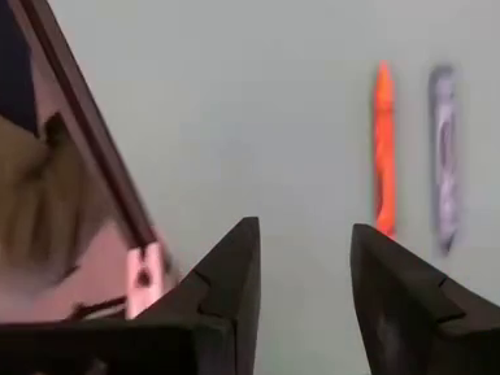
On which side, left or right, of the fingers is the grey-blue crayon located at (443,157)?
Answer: Right.
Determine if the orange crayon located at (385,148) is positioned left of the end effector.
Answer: No.
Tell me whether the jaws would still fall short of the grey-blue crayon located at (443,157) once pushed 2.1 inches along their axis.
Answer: Yes.
